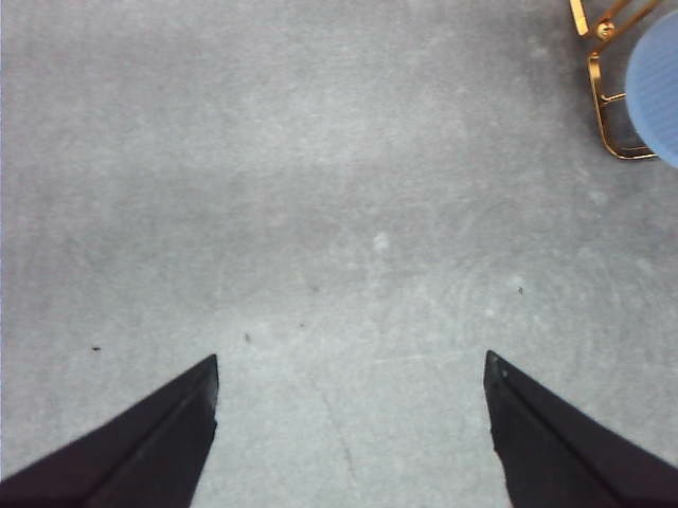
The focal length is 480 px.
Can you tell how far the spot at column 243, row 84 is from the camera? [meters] Roughly 0.265 m.
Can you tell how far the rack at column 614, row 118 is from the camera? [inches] Roughly 11.1 in.
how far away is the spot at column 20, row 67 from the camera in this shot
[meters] Roughly 0.255 m.
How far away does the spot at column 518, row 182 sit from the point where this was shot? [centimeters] Roughly 27.2 cm.
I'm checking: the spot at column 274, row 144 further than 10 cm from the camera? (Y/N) Y.
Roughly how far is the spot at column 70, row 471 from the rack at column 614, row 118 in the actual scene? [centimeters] Roughly 30.6 cm.
